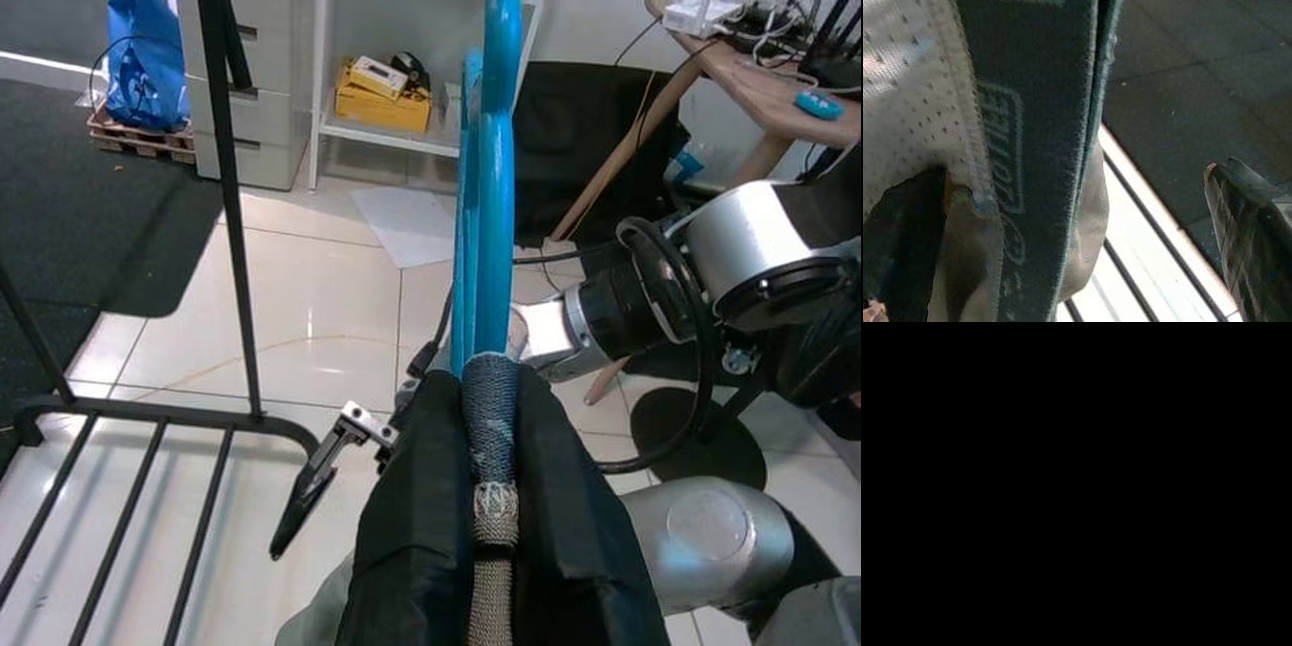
[request] What is the distance between the camera and pixel column 1246, row 172? Give it in mm. A rough figure will do. Format: JSON
[reply] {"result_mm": 98}
[request] Quick check: how far is pixel column 1150, row 205 from the waistband at pixel column 1029, row 44? Give it in mm. A rough figure will do. Format: JSON
[reply] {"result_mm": 898}
[request] Please compute the straight-line distance between pixel column 1246, row 172 and pixel column 933, row 104. Give it in mm. A rough figure will do. Format: JSON
[reply] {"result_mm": 71}
[request] how far apart pixel column 1286, row 308 and pixel column 1062, row 29
Give it in mm. A rough figure will do. Format: JSON
[reply] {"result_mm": 60}
[request] The waistband at pixel column 1029, row 44 — depth? Give it in mm. A rough figure will do. Format: JSON
[reply] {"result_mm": 71}
[request] Depth reading at pixel column 1062, row 29? Give it in mm. A rough figure will do. Format: JSON
[reply] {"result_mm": 69}
[request] Would you say pixel column 980, row 148 is behind pixel column 1066, row 20, depth-wise, from the camera's view? Format: JSON
[reply] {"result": true}
